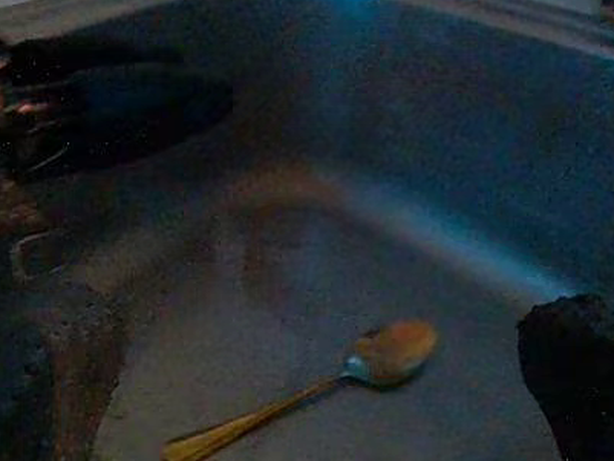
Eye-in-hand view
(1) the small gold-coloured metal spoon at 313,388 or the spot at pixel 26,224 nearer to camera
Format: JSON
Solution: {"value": "spot at pixel 26,224"}
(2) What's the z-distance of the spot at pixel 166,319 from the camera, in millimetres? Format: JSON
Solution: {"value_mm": 400}
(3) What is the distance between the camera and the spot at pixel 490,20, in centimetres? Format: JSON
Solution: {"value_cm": 38.2}
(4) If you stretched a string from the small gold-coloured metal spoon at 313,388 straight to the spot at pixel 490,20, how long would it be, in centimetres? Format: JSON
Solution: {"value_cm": 24.7}
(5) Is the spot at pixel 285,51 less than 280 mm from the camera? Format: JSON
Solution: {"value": false}
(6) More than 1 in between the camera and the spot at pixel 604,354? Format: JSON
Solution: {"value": true}
